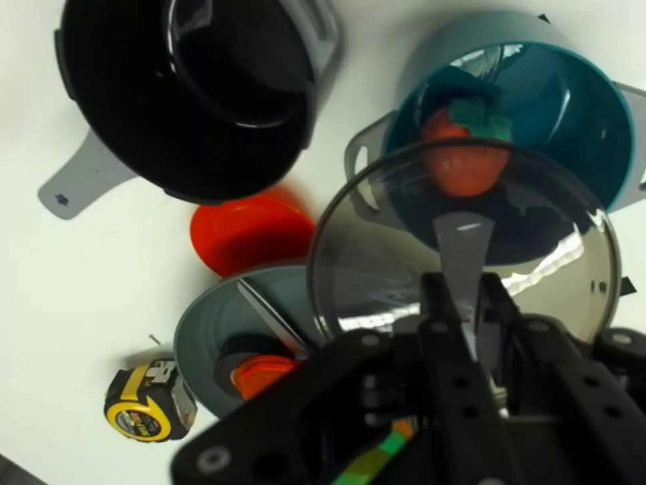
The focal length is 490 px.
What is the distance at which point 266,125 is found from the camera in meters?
0.30

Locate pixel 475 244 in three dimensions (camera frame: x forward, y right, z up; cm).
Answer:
(16.0, 5.1, -0.1)

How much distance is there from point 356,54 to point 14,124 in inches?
9.38

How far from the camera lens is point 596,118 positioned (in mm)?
237

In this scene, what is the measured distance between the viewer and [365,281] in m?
0.18

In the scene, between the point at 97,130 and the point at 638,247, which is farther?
the point at 638,247

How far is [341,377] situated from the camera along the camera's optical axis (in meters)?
0.11

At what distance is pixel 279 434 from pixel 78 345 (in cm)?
45.6

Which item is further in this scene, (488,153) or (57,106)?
(57,106)

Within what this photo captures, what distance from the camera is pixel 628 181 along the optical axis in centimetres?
21.6

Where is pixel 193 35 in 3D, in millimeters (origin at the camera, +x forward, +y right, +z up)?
(288, -73, 117)

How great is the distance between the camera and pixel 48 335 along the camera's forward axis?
485 millimetres

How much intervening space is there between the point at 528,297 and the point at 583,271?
2.0cm

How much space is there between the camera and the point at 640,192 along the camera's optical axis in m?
0.22

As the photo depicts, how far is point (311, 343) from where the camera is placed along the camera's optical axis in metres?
0.41

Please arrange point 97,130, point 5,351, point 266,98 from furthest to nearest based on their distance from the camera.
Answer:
point 5,351
point 266,98
point 97,130

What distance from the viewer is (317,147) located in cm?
32.2

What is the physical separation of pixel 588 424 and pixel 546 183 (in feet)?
0.30

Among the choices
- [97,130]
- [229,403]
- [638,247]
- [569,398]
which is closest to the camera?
[569,398]

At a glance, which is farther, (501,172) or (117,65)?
(117,65)

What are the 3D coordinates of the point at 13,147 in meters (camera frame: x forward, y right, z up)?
(0.364, -0.214, 0.066)

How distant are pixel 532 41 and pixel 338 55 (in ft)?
0.41

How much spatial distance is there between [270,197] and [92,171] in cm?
10.8
